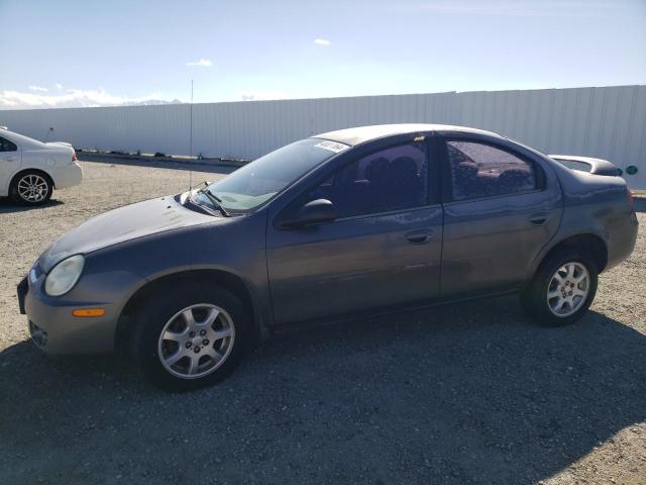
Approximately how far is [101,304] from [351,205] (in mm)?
1685

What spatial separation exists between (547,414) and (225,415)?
1922 mm

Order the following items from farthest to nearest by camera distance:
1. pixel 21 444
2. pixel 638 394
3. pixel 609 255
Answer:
pixel 609 255
pixel 638 394
pixel 21 444

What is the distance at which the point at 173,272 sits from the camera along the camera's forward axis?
295 cm

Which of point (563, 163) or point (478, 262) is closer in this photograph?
point (478, 262)

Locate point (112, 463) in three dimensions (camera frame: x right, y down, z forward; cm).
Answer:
(-109, 114, 254)

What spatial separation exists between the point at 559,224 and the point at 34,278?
151 inches

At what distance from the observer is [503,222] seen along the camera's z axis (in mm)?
3672

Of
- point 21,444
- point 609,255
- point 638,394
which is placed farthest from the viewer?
point 609,255

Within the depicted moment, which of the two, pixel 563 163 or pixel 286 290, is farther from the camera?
pixel 563 163

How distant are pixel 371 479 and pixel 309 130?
1602 centimetres

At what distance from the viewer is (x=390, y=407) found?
299cm

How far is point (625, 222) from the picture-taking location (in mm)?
4164

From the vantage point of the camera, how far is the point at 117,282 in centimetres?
286

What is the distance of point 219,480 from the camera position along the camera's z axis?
241 centimetres

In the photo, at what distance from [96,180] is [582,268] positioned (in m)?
13.0

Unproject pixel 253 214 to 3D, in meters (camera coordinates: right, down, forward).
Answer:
(-0.45, -0.18, 3.16)

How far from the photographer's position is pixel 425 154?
360 centimetres

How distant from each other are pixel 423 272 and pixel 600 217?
170cm

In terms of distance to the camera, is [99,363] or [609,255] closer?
[99,363]

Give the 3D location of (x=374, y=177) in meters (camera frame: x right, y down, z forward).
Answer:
(0.37, -0.46, 3.46)

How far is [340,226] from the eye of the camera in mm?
3262

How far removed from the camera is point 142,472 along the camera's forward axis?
247 centimetres
